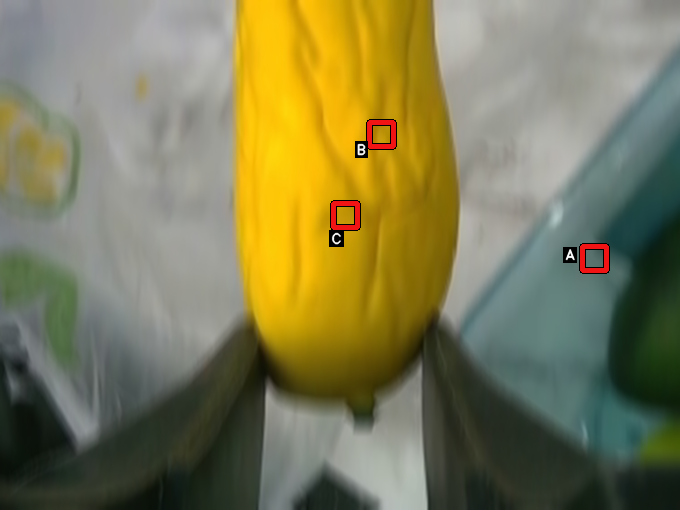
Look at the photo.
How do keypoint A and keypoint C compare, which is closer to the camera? Keypoint C
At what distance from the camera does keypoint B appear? 13.1 cm
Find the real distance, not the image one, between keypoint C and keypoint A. 22.8 cm
